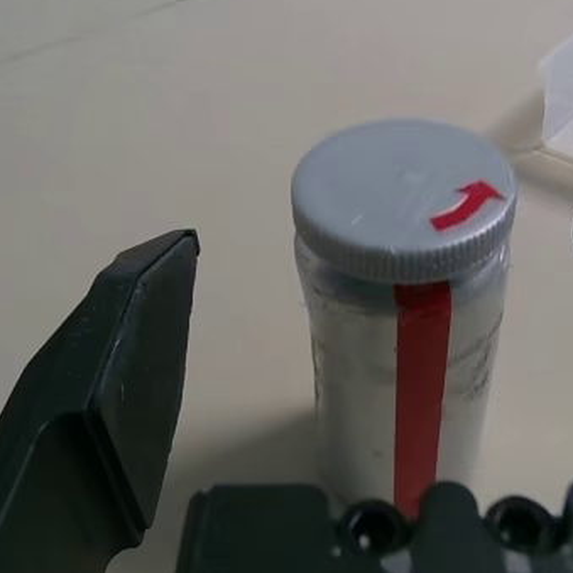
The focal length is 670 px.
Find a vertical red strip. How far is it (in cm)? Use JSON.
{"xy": [423, 303], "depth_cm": 13.0}
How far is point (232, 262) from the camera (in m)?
0.281
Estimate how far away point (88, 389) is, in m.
0.078
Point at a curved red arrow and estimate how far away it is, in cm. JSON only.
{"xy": [479, 193], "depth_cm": 13.3}
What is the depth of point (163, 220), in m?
0.302
